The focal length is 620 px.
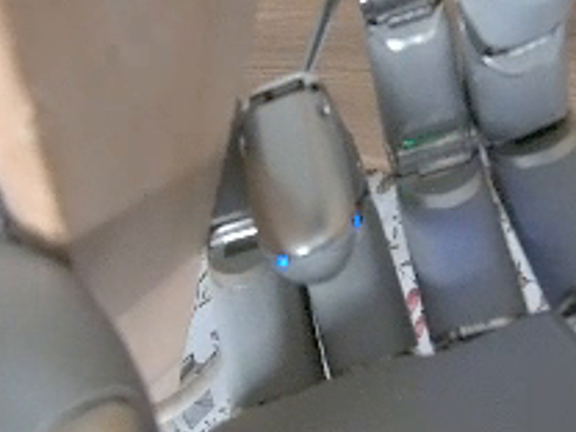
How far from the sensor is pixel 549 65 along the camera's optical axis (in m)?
0.096

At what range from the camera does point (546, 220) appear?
0.324ft

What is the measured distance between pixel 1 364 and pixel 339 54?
49.9 cm

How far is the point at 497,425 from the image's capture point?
68mm

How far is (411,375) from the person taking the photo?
0.080 meters

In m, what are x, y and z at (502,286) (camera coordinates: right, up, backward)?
(0.036, -0.011, -0.102)

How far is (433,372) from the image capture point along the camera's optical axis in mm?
79

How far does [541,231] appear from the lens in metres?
0.099

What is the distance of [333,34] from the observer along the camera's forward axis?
508mm

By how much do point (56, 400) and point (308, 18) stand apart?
498mm

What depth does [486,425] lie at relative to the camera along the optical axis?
0.223 ft

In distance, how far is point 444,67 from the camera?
10.5 centimetres

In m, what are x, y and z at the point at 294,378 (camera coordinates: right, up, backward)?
(0.001, -0.024, -0.101)

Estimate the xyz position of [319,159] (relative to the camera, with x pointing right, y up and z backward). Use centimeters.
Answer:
(0.5, 0.8, -9.4)
